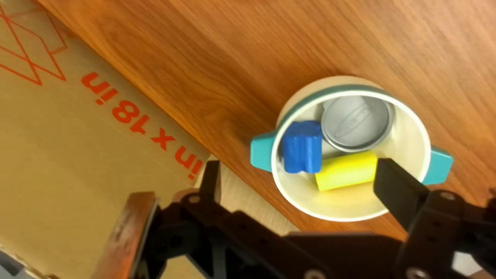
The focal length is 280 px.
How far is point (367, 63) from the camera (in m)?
0.258
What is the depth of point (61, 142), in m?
0.247
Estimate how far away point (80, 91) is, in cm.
28.3
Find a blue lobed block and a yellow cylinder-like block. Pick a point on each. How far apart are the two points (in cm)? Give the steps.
Blue lobed block: pixel (302, 138), depth ≈ 25.9 cm
Yellow cylinder-like block: pixel (348, 169), depth ≈ 28.0 cm
Difference across the image ≈ 5.9 cm
Depth difference = 28.0 - 25.9 = 2.1 cm
Distance = sqrt(difference across the image^2 + depth difference^2) = sqrt(5.9^2 + 2.1^2) = 6.3 cm
